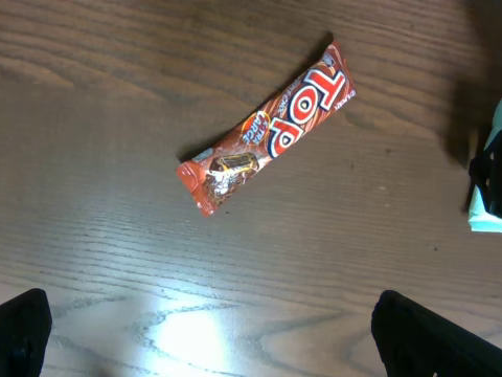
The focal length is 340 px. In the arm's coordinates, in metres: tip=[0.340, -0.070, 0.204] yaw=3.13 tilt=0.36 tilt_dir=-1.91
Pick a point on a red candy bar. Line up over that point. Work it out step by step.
Red candy bar: pixel (224, 167)
Spot straight below the gripper: (180, 199)
Offset right in the image ≈ 0.036 m
Offset up in the image ≈ 0.030 m
Image right, in the arm's axes = (cos(yaw), sin(yaw)) = (cos(3.13), sin(3.13)) = (-1.000, 0.012)
Image up, in the arm's axes = (-sin(yaw), cos(yaw)) = (-0.012, -1.000)
Move = offset right * image right + offset up * image up = 0.036 * (-1.000, 0.012) + 0.030 * (-0.012, -1.000) = (-0.036, -0.030) m
New position = tip + move = (0.340, -0.070) + (-0.036, -0.030) = (0.304, -0.100) m
Distance to move = sqrt((-0.036)^2 + (-0.030)^2) = 0.047 m
Lined up already (within 0.02 m)? 0.047 >= 0.02, so no
